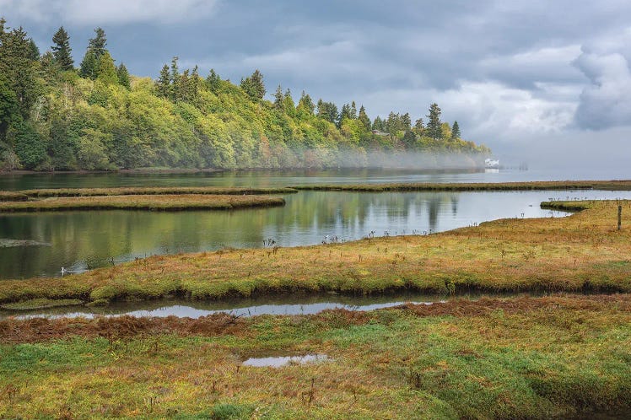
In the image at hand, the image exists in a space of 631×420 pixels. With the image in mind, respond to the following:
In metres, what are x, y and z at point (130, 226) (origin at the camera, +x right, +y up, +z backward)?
(-22.95, -2.05, -67.44)

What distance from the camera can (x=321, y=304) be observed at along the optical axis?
3272cm

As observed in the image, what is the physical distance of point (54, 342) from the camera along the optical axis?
71.7 feet

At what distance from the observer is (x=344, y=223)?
75187 mm

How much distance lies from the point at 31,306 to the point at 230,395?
67.1ft

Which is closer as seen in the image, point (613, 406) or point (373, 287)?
point (613, 406)

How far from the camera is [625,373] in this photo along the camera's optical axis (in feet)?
63.5

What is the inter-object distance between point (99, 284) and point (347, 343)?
18887 mm

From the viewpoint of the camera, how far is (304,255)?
44.5 meters

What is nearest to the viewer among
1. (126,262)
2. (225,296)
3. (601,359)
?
(601,359)

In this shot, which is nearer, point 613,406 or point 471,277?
point 613,406

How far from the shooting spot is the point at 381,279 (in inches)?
1415

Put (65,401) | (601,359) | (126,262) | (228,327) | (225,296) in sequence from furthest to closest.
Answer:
1. (126,262)
2. (225,296)
3. (228,327)
4. (601,359)
5. (65,401)

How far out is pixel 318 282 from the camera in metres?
35.5

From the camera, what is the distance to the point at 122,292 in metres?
33.0

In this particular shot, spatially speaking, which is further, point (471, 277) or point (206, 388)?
point (471, 277)

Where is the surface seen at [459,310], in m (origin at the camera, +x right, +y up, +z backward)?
(7.13, -5.00, -26.97)

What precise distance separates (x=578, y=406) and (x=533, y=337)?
4693 mm

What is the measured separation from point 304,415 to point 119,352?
31.0 feet

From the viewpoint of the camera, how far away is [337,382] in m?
17.7

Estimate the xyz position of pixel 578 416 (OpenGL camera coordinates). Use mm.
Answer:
(8557, -6719, -17718)

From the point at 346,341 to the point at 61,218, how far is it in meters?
62.2

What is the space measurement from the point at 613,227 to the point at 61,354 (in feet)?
195
